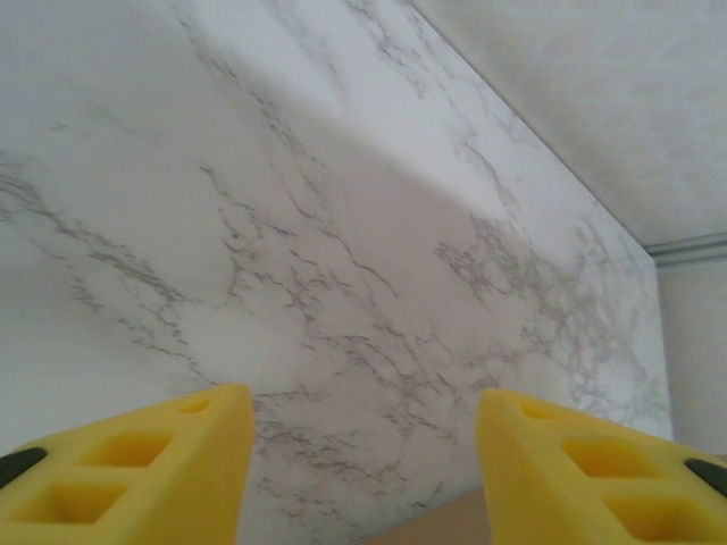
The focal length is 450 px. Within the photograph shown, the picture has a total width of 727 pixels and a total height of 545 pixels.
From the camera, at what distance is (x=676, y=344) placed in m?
0.679

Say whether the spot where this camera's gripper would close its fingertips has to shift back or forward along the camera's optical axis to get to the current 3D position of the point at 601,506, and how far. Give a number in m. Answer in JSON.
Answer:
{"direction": "back", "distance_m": 0.041}

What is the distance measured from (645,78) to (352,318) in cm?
36.0

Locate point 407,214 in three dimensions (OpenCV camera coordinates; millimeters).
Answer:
(27, -34, 268)

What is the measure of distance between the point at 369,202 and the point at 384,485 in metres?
0.147

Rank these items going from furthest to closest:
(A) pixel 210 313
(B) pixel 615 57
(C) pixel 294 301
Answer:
(B) pixel 615 57 → (C) pixel 294 301 → (A) pixel 210 313

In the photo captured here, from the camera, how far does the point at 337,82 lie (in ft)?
0.797

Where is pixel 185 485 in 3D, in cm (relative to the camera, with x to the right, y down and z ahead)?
(-2.5, 3.0, 6.2)

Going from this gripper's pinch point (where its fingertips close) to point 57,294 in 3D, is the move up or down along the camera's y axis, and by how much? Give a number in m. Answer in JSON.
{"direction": "up", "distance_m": 0.022}

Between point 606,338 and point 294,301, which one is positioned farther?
point 606,338

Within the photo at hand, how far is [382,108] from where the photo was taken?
0.267 m

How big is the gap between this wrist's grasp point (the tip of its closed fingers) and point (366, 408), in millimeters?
132

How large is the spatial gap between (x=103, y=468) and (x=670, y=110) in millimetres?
525

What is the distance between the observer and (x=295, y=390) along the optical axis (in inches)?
7.62

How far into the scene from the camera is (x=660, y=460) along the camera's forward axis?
63 millimetres

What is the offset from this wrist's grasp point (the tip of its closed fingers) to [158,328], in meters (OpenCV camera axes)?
(-0.073, -0.009, 0.062)

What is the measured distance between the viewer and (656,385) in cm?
58.9

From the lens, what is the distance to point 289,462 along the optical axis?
7.31 inches

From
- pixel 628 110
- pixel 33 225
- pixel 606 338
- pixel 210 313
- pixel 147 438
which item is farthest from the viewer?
pixel 606 338

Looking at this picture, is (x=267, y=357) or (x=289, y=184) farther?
(x=289, y=184)

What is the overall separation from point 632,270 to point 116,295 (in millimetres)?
626

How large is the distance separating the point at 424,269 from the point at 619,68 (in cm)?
27.7

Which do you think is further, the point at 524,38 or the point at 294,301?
the point at 524,38

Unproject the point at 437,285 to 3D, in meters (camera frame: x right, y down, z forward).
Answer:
(0.047, 0.009, 0.278)

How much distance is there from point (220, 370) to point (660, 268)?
0.778 meters

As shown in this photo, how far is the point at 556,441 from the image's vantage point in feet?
0.225

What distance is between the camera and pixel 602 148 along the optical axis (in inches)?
19.43
